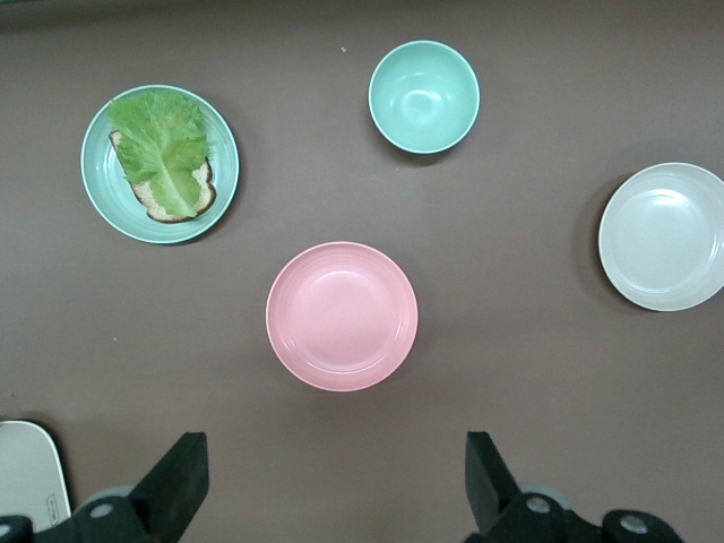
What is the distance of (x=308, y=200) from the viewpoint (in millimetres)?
581

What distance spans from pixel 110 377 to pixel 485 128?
1.988ft

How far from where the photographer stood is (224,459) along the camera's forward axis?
602 mm

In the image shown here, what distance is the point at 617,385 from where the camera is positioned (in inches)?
23.83

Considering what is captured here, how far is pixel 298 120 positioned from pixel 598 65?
1.328 ft

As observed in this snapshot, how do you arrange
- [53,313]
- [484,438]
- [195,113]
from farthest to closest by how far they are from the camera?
[53,313]
[195,113]
[484,438]

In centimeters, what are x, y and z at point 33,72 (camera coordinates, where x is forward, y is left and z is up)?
(56.1, 42.8, 26.2)

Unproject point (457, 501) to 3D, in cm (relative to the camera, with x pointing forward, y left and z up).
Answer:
(61.0, -12.9, -31.6)

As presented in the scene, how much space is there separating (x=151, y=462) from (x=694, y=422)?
0.76 m

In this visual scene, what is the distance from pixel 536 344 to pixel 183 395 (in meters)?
0.49

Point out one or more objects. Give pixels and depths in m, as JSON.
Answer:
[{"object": "mint-green bowl", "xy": [423, 96], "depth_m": 0.565}, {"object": "cream-beige plate", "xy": [663, 235], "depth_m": 0.577}, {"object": "green plate", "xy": [222, 152], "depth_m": 0.567}, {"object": "pale pink plate", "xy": [341, 316], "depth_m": 0.584}]

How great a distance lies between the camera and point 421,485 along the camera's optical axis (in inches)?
23.96

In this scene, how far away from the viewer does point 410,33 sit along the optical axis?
0.57 meters

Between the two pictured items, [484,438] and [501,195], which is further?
[501,195]

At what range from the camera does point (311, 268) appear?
0.57m

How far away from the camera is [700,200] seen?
571 mm

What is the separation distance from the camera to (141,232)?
22.24 inches

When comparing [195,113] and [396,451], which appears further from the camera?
[396,451]
